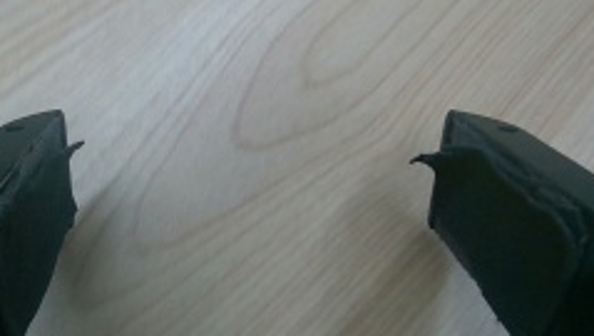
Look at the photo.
distance from camera to the surface at (132, 314)?
10.2 cm

Is the camera more than 20 cm away from the surface at (513, 148)? Write 1 for yes and 0 for no.
0

Range to the surface at (453, 262)?
11.6 cm

